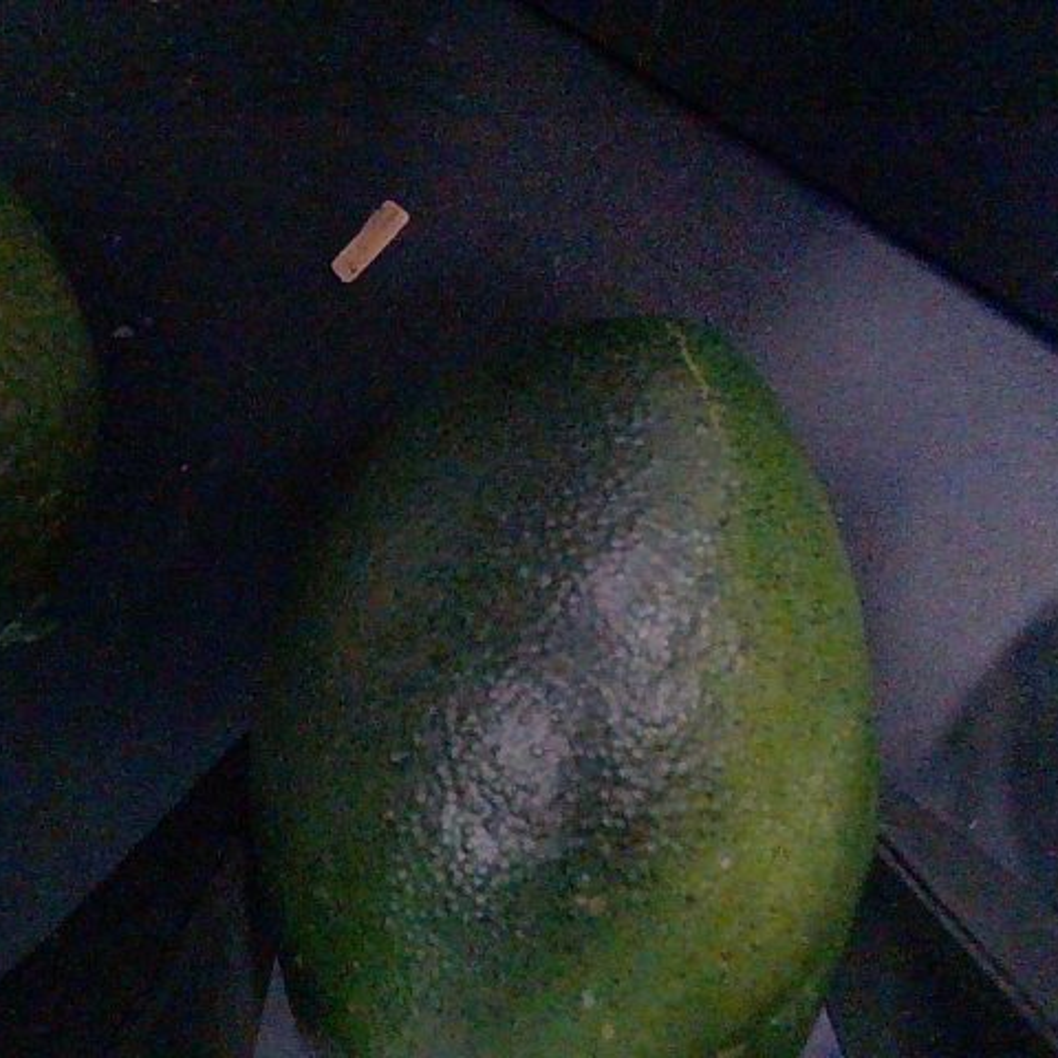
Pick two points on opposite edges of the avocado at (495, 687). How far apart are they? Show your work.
Physical size ≈ 4.9 cm
Edges: (270, 687), (869, 687)
Size in pixels = 869 - 270 = 599 px
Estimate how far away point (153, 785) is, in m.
0.131
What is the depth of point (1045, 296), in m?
0.097
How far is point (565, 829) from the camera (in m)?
0.062
